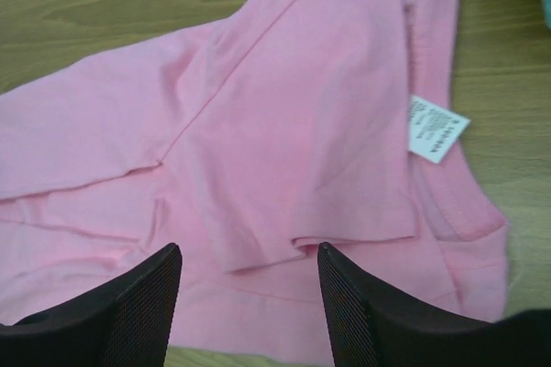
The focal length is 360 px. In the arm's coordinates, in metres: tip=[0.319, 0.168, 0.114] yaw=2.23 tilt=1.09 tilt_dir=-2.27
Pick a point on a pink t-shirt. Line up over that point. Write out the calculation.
Pink t-shirt: pixel (242, 139)
Where the gripper would land: (308, 258)
Error right in the picture ≈ -0.046 m
Error up in the picture ≈ 0.088 m
Picture right, in the arm's axes = (cos(yaw), sin(yaw)) = (cos(2.23), sin(2.23)) = (-0.612, 0.790)
Picture up, in the arm's axes = (-sin(yaw), cos(yaw)) = (-0.790, -0.612)
Move = error right · picture right + error up · picture up = -0.046 · (-0.612, 0.790) + 0.088 · (-0.790, -0.612) = (-0.041, -0.090) m
New position = tip + move = (0.319, 0.168) + (-0.041, -0.090) = (0.278, 0.078) m
Distance to move = √((-0.041)² + (-0.090)²) = 0.099 m
Already lined up (within 0.02 m)? 0.099 ≥ 0.02, so no
